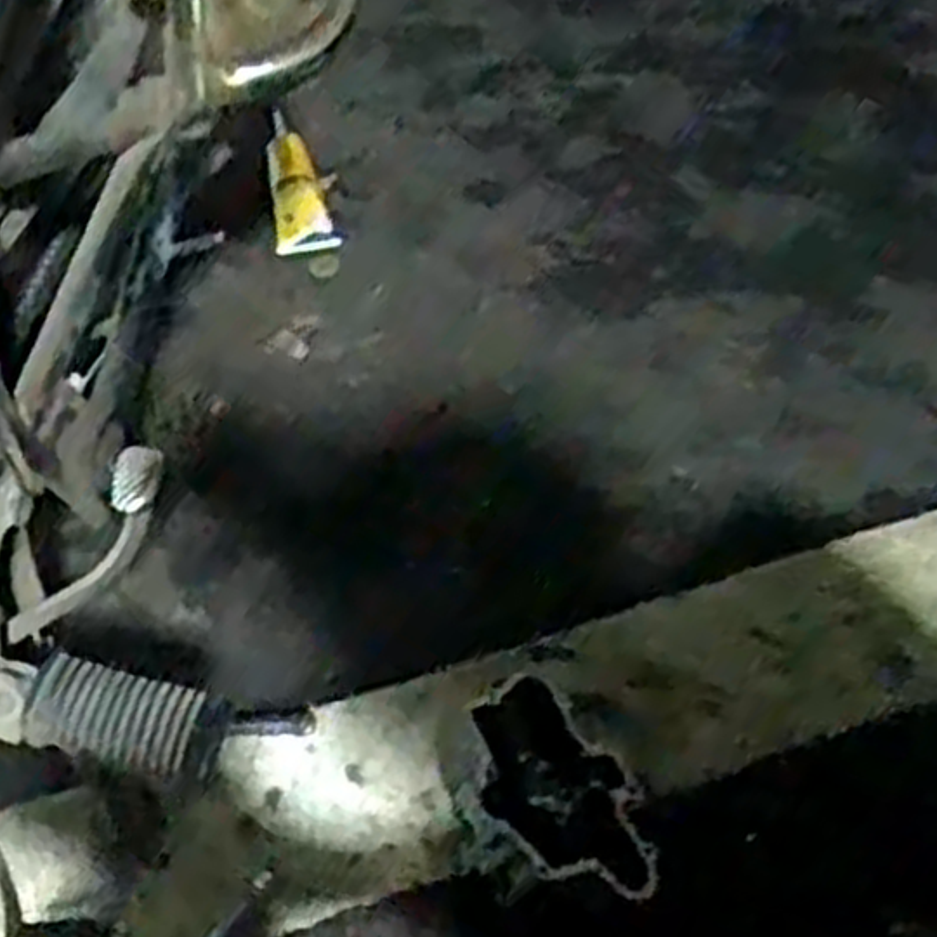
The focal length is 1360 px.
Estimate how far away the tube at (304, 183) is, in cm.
132.6
